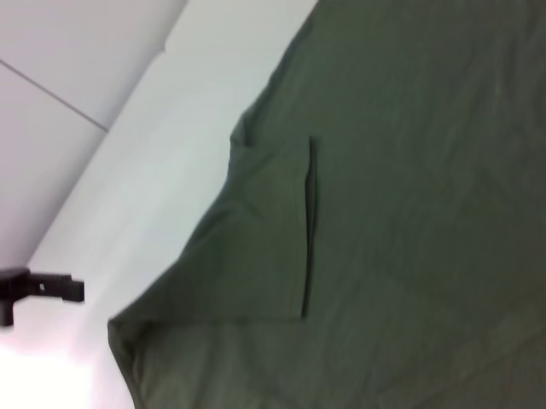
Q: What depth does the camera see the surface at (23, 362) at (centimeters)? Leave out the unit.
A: 69.1
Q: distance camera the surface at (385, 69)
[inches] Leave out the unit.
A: 19.2
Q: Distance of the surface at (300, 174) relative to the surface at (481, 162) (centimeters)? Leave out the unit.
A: 16.9
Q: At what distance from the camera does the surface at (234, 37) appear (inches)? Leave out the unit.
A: 28.4
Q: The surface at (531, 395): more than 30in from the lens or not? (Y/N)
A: N
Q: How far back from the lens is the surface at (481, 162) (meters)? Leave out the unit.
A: 0.378
